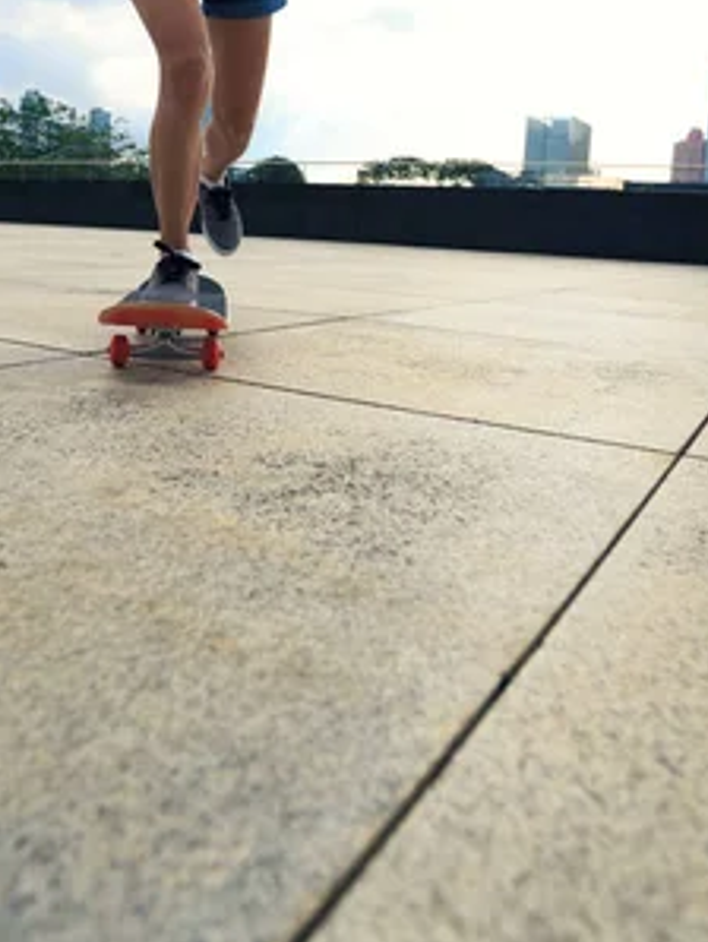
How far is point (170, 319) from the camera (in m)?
2.09
